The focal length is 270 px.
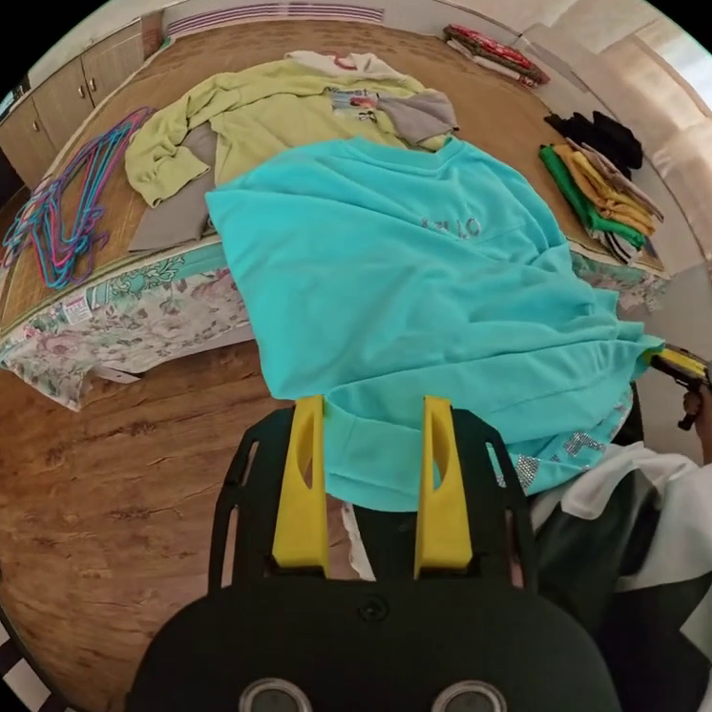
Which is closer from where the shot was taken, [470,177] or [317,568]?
[317,568]

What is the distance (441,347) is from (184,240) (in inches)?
16.83

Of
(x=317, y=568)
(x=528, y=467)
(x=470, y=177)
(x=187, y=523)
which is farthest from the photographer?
(x=187, y=523)

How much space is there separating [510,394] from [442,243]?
25.3 cm

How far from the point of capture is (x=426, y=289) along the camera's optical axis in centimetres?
32.9

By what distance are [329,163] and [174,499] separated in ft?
4.100

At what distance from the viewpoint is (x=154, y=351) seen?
59.6 cm

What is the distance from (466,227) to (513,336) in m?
0.245

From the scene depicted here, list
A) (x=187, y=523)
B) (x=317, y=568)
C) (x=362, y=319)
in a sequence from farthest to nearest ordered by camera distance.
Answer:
(x=187, y=523) → (x=362, y=319) → (x=317, y=568)

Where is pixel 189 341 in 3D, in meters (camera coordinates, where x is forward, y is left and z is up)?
(0.629, 0.431, 0.051)

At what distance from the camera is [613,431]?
0.823 feet

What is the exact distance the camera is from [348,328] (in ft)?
1.028

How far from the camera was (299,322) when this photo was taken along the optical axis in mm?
325

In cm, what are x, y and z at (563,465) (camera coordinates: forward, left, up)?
(21.1, -21.9, -10.7)

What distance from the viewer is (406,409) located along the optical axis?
25.1cm

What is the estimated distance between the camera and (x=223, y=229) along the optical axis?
354 mm

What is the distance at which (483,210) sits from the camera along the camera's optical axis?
443mm

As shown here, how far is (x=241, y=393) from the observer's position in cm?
103.6

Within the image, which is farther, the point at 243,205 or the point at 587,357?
the point at 243,205

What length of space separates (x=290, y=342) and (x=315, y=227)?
0.161 m

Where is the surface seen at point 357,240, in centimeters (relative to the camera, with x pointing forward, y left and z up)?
(34.9, 0.0, 15.5)

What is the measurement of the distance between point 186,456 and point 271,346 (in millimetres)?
944
